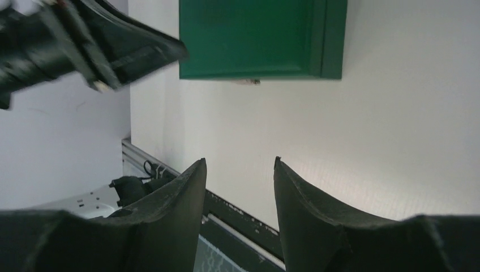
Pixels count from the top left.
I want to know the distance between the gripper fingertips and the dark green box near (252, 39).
0.186 meters
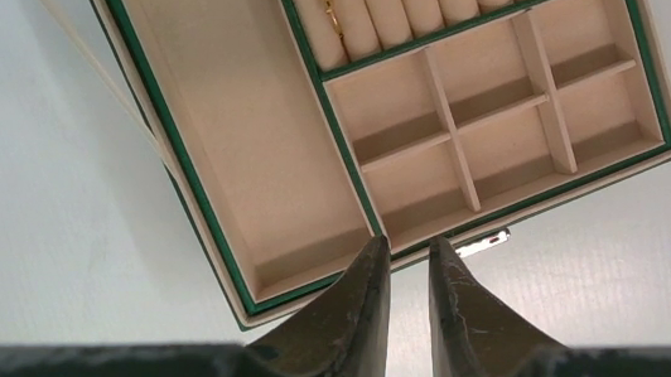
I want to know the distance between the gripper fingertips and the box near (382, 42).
0.122 meters
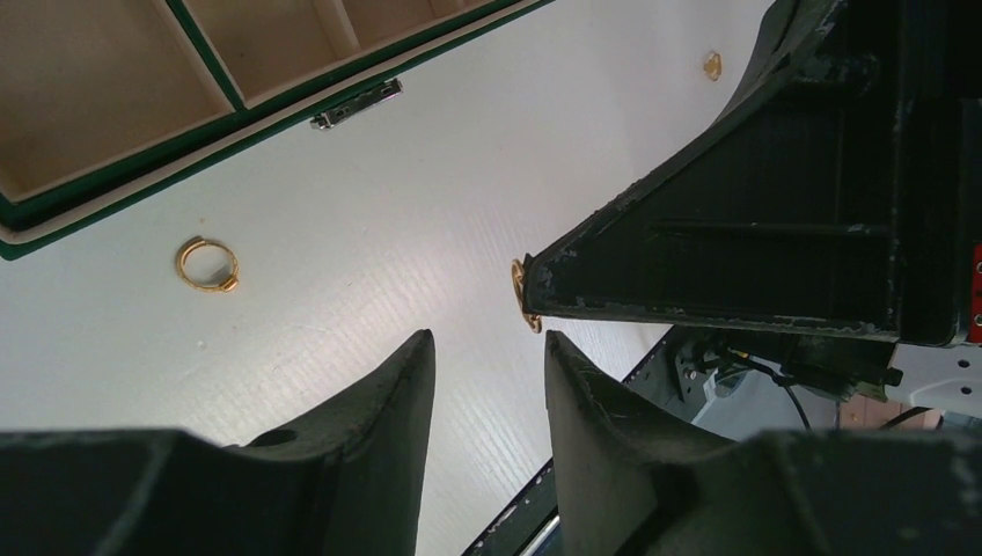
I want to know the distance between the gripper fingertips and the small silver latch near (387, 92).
0.106 meters
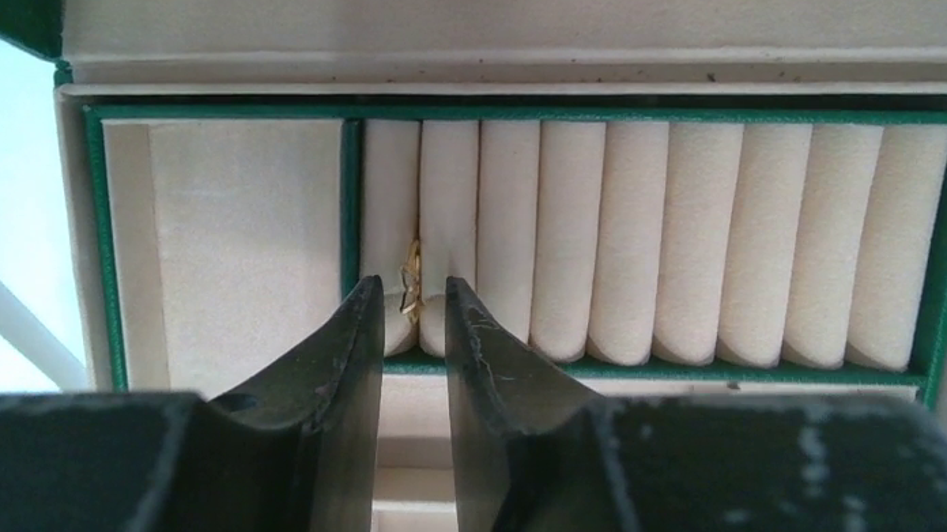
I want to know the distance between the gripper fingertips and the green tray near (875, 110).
0.118 meters
